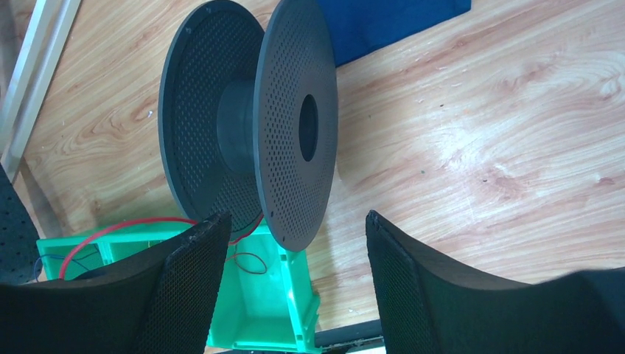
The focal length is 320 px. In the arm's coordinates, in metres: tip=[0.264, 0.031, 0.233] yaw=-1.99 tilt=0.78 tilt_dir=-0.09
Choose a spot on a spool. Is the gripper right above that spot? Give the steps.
Spool: at (226, 73)
Where the gripper would land: (365, 166)
Gap right in the image ≈ -0.089 m
Gap up in the image ≈ 0.084 m
Image right, in the arm's axes = (cos(yaw), sin(yaw)) = (cos(-1.99), sin(-1.99)) = (-0.407, -0.913)
Image up, in the arm's axes = (-sin(yaw), cos(yaw)) = (0.913, -0.407)
Move = gap right × image right + gap up × image up = -0.089 × (-0.407, -0.913) + 0.084 × (0.913, -0.407) = (0.113, 0.047) m
Goal = tip + move = (0.264, 0.031) + (0.113, 0.047) = (0.377, 0.078) m
Length of the move = √(0.113² + 0.047²) = 0.122 m
Lined up (within 0.02 m)? 0.122 ≥ 0.02, so no
